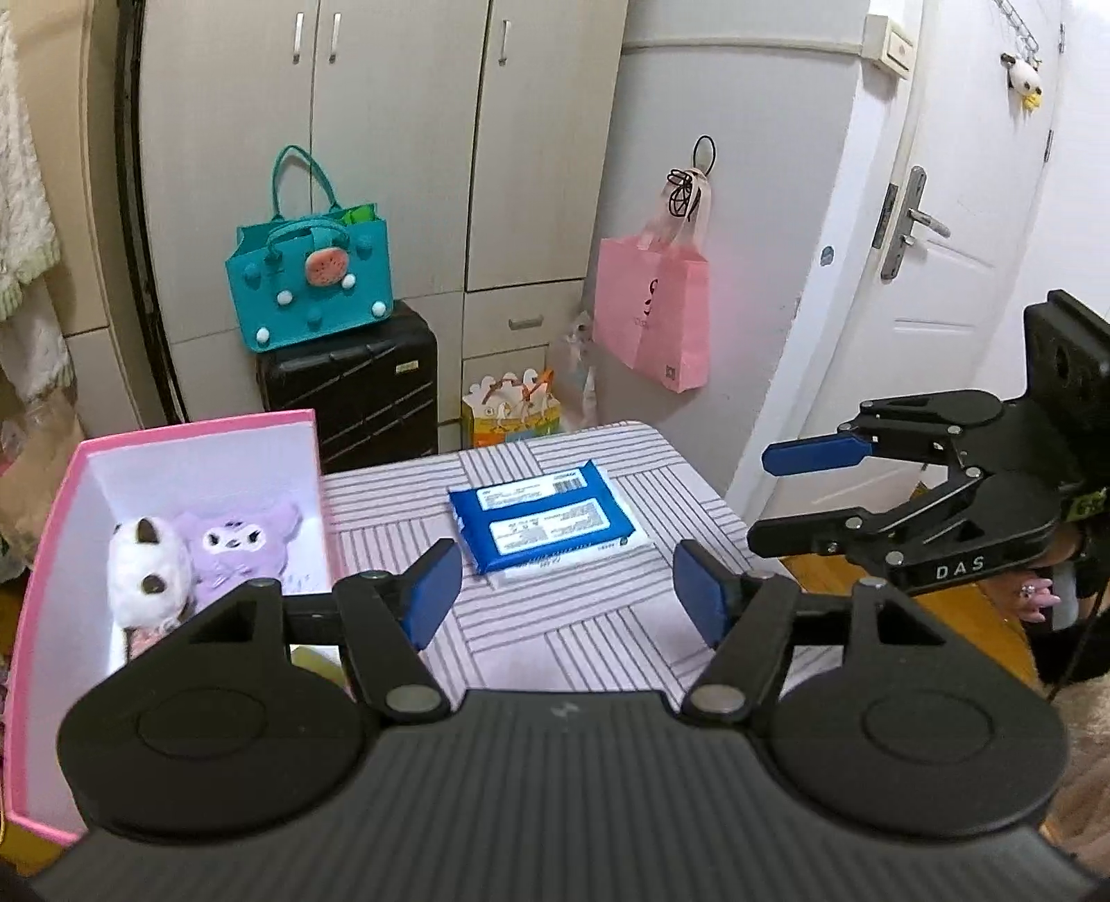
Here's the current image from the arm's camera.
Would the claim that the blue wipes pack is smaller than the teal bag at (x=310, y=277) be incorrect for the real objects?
no
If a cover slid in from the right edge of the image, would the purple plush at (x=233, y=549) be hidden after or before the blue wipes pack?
after
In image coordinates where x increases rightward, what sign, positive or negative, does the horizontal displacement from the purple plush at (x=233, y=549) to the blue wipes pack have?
positive
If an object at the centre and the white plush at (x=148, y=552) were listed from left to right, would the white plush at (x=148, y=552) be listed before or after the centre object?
before
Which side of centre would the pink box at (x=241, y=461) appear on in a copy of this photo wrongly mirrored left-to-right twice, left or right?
left
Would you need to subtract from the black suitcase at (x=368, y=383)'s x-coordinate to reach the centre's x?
no
